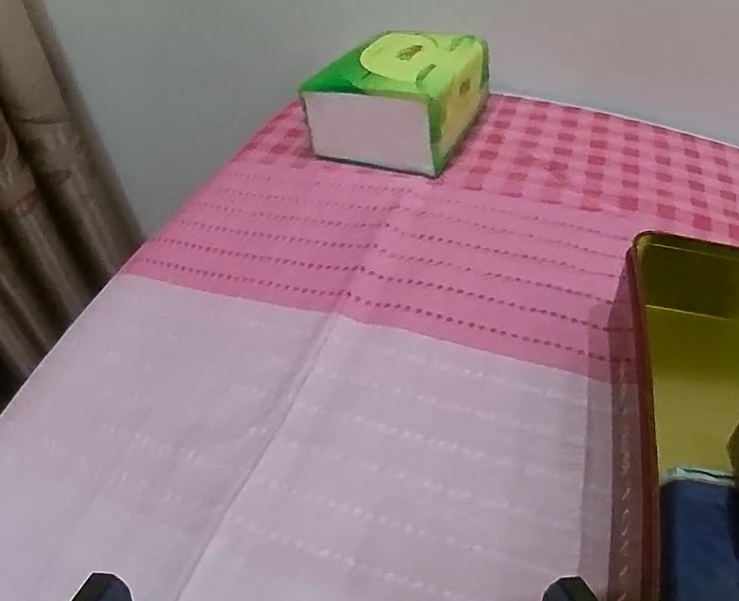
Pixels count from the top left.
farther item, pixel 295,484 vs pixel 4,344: Pixel 4,344
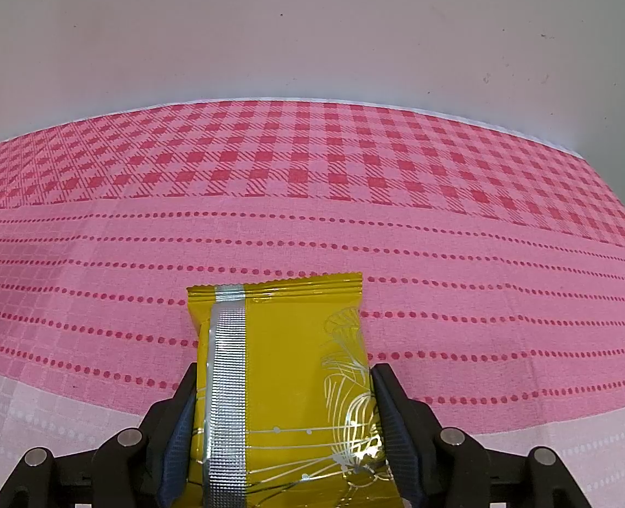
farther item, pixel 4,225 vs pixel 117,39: Pixel 117,39
